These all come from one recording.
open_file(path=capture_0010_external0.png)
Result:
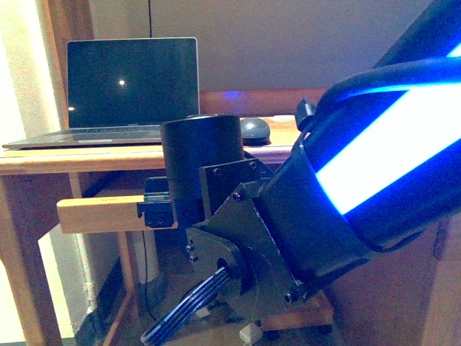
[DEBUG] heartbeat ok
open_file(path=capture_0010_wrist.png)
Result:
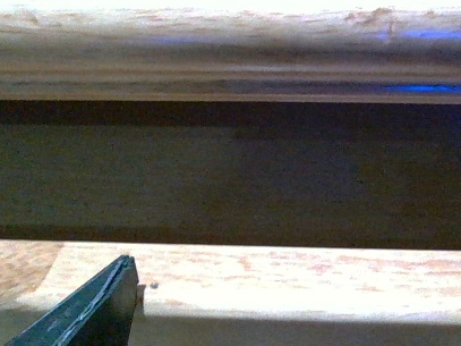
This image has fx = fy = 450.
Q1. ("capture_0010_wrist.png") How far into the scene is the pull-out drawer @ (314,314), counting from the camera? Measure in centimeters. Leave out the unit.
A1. 10

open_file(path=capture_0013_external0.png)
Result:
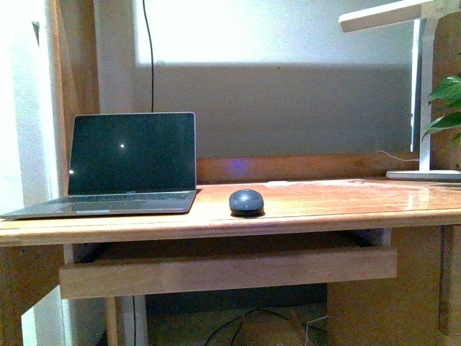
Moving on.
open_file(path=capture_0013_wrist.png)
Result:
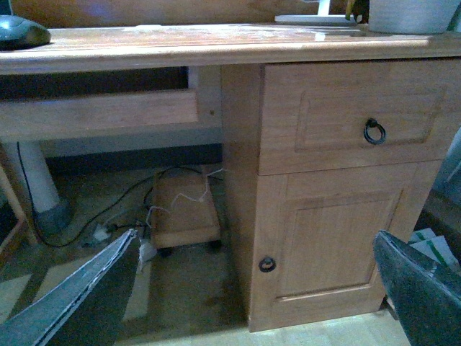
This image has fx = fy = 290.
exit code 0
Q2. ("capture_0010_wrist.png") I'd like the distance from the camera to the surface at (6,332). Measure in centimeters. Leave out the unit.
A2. 12

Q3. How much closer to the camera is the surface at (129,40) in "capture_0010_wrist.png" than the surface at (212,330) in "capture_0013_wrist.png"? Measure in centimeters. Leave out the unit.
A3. 73

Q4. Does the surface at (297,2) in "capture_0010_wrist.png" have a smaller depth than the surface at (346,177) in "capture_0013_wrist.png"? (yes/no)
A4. Yes.

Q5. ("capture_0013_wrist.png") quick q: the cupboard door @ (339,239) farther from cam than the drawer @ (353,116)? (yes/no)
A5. Yes.

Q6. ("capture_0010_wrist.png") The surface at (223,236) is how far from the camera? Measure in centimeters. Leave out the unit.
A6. 14

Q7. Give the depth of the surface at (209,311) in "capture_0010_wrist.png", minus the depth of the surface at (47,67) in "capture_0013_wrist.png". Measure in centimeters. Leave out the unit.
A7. -26

